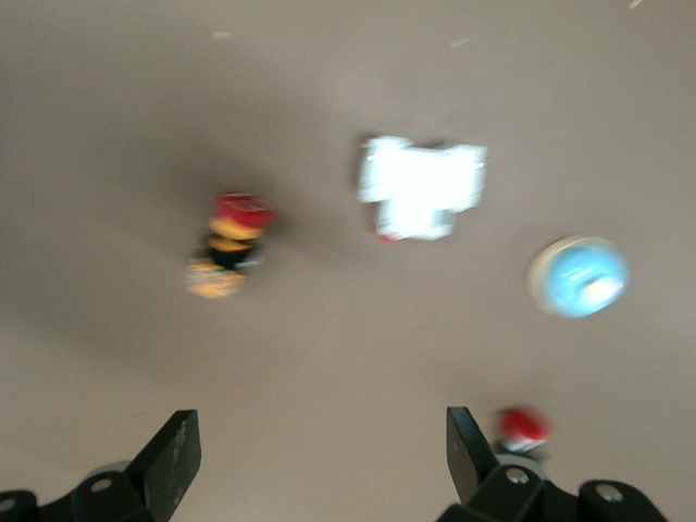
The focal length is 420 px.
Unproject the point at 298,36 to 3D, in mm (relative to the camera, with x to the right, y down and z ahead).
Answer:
(-36, -158, 291)

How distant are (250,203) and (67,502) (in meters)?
0.237

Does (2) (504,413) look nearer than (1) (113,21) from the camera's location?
No

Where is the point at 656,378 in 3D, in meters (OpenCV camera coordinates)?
(0.288, 0.110, 0.392)

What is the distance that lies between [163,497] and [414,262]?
10.24 inches

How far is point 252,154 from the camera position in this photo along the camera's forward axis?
315 millimetres

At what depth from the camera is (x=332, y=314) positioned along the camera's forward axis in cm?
35.9

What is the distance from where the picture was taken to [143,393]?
0.376 m

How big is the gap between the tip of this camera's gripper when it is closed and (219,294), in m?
0.185

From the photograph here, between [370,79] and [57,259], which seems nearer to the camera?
[370,79]

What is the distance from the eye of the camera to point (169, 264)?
0.339 m

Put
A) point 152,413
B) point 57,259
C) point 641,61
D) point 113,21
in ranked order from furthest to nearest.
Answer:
point 152,413 > point 57,259 > point 641,61 > point 113,21

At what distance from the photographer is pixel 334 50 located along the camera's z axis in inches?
11.61

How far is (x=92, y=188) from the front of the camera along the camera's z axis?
31.8cm

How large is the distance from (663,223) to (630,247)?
0.104ft

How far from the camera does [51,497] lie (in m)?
0.407

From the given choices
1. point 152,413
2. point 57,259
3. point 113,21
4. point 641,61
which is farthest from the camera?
point 152,413

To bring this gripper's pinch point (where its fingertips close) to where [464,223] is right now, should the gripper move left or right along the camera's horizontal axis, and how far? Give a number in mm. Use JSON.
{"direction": "right", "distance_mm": 103}

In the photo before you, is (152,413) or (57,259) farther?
(152,413)

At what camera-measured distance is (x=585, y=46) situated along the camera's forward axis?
30.0 centimetres

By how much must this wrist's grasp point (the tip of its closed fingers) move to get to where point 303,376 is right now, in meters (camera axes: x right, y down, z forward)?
(-0.031, 0.042, 0.213)

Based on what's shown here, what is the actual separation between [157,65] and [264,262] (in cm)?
16.1

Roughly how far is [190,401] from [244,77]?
0.280m

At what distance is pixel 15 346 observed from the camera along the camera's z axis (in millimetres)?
356

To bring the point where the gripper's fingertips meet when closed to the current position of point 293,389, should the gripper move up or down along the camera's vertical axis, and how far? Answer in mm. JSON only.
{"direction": "down", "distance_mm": 55}

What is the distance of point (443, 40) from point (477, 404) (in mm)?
310

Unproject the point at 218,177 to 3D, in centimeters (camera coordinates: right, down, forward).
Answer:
(-10.1, -6.5, 31.9)
